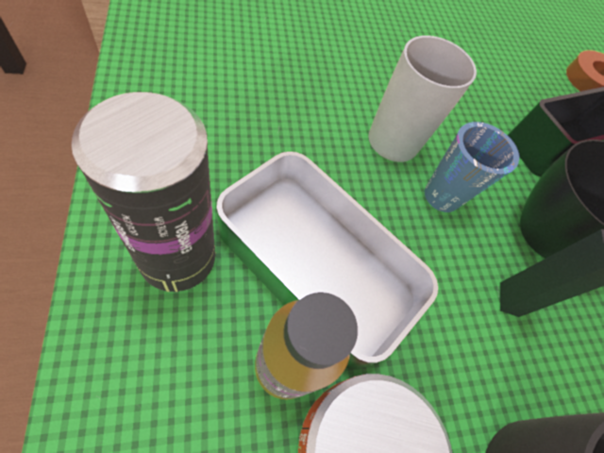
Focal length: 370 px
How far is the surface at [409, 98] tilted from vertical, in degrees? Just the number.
1
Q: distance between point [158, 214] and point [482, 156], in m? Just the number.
0.264
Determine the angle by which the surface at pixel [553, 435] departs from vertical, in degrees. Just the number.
2
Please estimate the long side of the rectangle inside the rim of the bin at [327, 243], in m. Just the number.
0.149
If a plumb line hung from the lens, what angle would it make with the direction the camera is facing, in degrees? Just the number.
30
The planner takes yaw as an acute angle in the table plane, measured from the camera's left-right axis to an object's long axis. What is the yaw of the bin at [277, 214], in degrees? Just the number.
45
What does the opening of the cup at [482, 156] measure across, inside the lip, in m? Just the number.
0.041
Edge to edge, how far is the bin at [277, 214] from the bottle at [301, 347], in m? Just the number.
0.005
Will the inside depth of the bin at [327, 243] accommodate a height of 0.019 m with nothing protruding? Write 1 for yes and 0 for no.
1
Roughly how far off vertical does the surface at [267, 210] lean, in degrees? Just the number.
90
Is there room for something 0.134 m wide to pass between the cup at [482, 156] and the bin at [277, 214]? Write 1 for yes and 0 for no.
0
